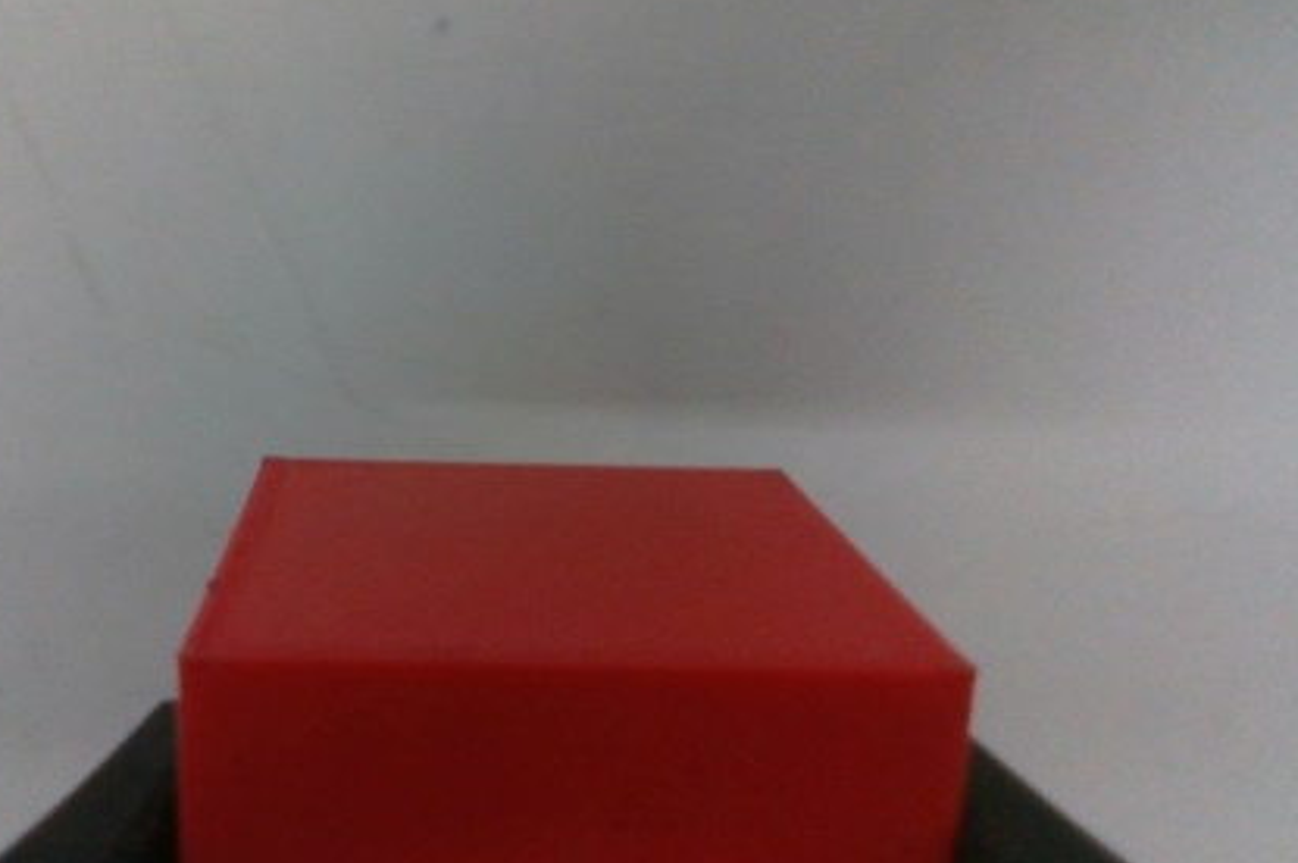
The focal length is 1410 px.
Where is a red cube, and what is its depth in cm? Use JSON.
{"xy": [573, 717], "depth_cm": 9.4}
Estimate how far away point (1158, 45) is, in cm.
17.9
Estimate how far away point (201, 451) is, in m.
0.191
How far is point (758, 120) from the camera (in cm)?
18.2
